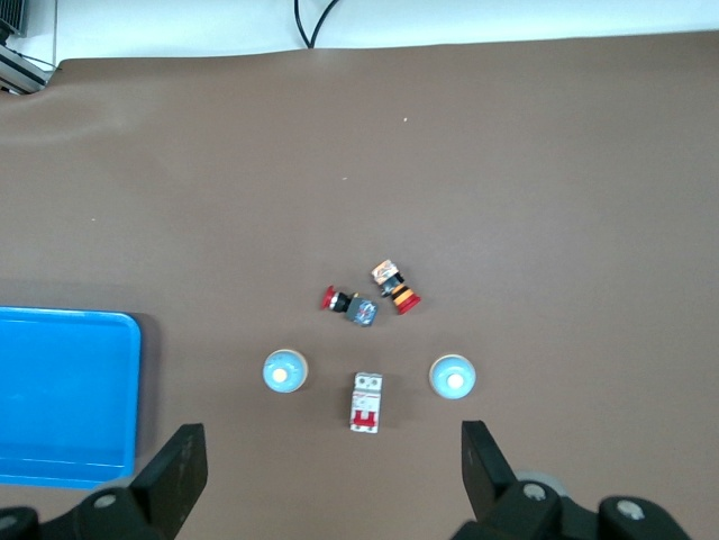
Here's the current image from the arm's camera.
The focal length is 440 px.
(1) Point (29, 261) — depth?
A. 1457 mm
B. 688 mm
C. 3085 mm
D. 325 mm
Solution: B
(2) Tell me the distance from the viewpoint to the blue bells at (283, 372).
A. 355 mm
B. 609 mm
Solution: B
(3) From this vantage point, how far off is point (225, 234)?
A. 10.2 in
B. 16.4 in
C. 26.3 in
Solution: C
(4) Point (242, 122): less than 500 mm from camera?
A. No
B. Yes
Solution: A
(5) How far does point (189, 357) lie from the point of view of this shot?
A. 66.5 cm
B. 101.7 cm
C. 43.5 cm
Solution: A
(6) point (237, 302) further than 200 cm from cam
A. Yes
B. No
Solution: B
